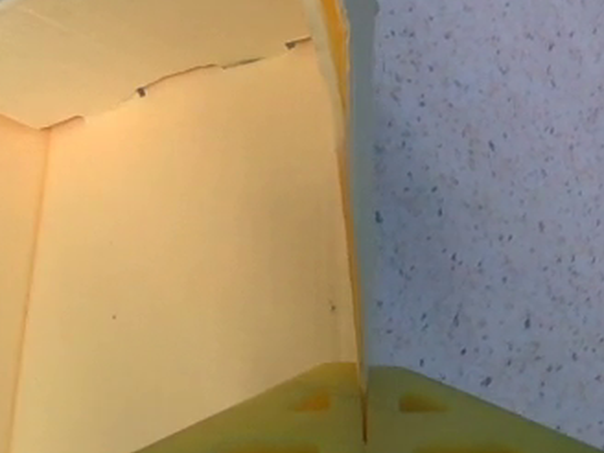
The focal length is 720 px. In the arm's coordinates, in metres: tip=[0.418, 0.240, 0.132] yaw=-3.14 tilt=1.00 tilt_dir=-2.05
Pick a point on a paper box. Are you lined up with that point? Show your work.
Paper box: at (151, 238)
Spot straight below the gripper: (213, 410)
Gap right in the image ≈ -0.010 m
Gap up in the image ≈ 0.033 m
Image right, in the arm's axes = (cos(yaw), sin(yaw)) = (cos(-3.14), sin(-3.14)) = (-1.000, -0.002)
Image up, in the arm's axes = (-sin(yaw), cos(yaw)) = (0.002, -1.000)
Move = gap right × image right + gap up × image up = -0.010 × (-1.000, -0.002) + 0.033 × (0.002, -1.000) = (0.010, -0.033) m
Goal = tip + move = (0.418, 0.240) + (0.010, -0.033) = (0.428, 0.207) m
Distance to move = √(0.010² + (-0.033)²) = 0.034 m
Lined up (within 0.02 m)? 0.034 ≥ 0.02, so no
